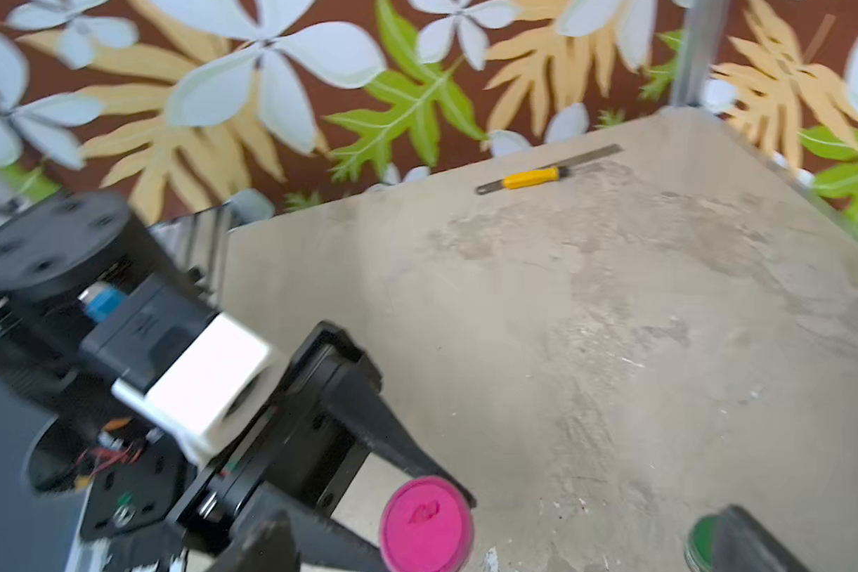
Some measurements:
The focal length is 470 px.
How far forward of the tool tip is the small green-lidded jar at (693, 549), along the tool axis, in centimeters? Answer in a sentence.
To be level with the small green-lidded jar at (693, 549), the gripper must still advance 14.9 cm.
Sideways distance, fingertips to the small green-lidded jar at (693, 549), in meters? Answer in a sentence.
Lining my fingers up with the small green-lidded jar at (693, 549) takes a sideways move of 0.131 m right.
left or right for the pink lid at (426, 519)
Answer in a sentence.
In the photo, the pink lid at (426, 519) is found to the left of the gripper.
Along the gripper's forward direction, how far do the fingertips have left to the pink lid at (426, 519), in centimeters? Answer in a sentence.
In the gripper's forward direction, the gap from the tips to the pink lid at (426, 519) measures 5.4 cm.
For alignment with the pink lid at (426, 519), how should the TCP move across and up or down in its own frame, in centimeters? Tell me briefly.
Go 2.8 cm left and 6.7 cm down.
